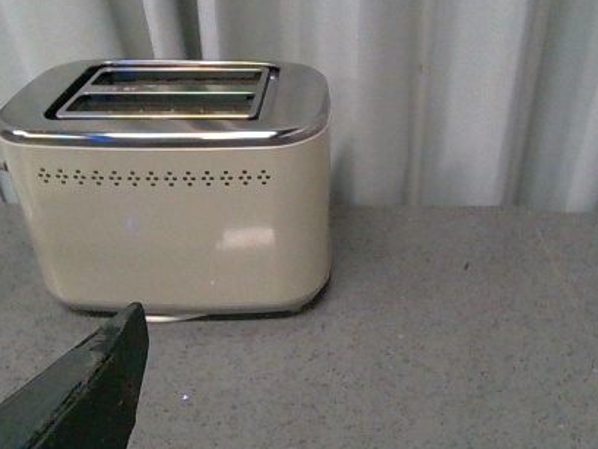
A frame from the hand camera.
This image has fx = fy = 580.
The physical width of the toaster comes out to 23.5 centimetres.
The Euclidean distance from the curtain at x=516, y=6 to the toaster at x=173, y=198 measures 35.5 centimetres.
